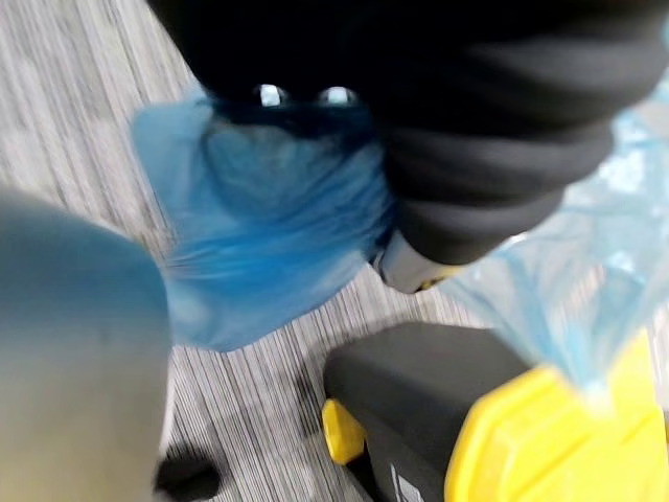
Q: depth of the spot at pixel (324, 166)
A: 83 mm
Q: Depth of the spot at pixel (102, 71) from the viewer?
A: 495 mm
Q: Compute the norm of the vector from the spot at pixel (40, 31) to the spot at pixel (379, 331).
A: 759 mm
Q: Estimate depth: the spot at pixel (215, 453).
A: 546 mm
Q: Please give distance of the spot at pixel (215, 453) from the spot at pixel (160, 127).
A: 608 mm
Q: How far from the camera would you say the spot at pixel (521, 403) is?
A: 268 mm
